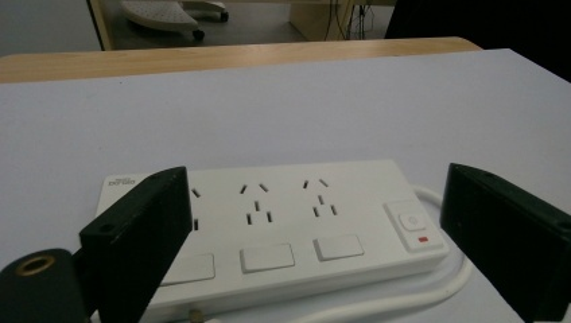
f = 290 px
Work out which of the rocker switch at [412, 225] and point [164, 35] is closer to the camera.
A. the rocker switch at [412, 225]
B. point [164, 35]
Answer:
A
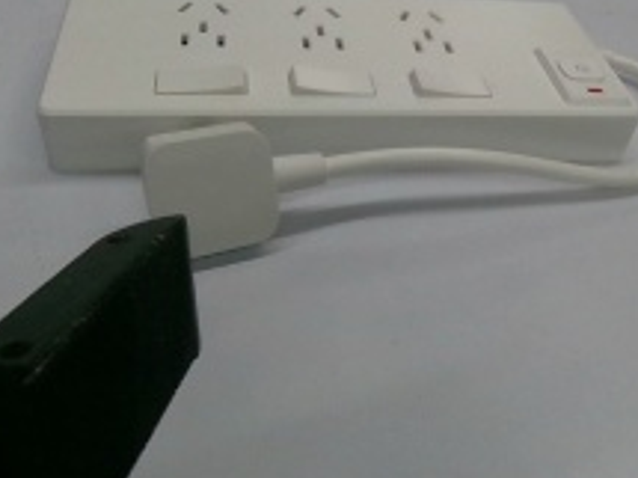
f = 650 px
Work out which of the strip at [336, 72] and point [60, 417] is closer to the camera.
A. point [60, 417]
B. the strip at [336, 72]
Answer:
A
